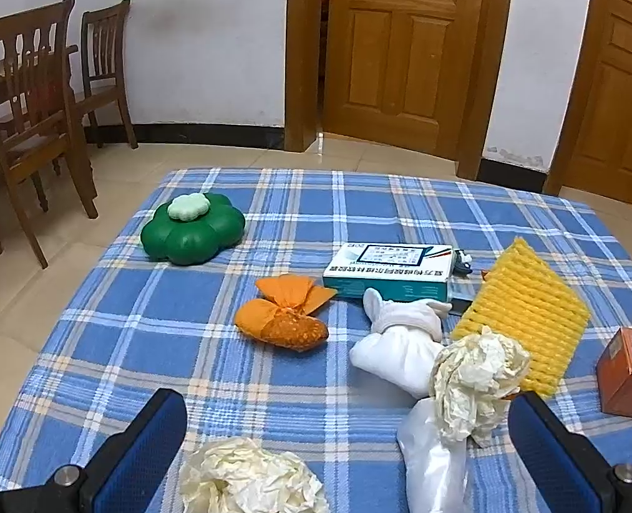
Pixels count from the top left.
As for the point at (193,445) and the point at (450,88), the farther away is the point at (450,88).
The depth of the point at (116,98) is 185 centimeters.
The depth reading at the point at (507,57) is 137 centimeters.
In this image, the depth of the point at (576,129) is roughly 146 centimeters.
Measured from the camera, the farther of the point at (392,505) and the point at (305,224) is the point at (305,224).
